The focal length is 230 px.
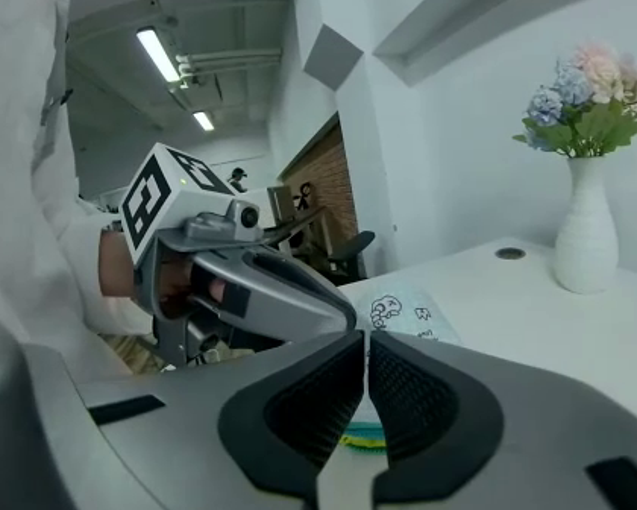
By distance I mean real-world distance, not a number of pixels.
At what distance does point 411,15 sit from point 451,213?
0.705 metres

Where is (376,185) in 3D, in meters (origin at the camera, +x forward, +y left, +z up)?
(0.901, -0.238, 0.287)

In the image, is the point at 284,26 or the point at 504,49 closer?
the point at 504,49

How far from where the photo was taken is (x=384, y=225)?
940mm

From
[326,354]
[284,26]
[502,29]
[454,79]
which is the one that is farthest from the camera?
[284,26]

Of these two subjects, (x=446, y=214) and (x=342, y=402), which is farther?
(x=446, y=214)

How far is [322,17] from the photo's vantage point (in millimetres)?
598

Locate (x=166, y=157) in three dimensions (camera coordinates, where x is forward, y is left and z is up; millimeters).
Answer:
(148, 113, 65)

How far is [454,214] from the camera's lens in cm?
74.4

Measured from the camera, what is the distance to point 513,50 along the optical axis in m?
0.297

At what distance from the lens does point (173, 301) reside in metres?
0.171

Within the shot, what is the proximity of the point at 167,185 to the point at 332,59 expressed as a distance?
3.416ft

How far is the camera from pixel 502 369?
59mm

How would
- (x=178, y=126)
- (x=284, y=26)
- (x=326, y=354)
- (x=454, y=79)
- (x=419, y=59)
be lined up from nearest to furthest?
(x=326, y=354), (x=454, y=79), (x=419, y=59), (x=284, y=26), (x=178, y=126)

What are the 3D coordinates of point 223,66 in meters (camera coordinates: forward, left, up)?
(2.409, 1.394, 2.387)

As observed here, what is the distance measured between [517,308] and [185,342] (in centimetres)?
39.2

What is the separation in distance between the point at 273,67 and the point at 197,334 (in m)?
3.987

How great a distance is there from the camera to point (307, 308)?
0.136m

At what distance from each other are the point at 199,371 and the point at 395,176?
875 millimetres

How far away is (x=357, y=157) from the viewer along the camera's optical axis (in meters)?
1.009

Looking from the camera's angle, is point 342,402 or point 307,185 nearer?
point 342,402

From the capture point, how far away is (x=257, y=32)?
7.063ft

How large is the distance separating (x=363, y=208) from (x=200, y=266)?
104.3 centimetres
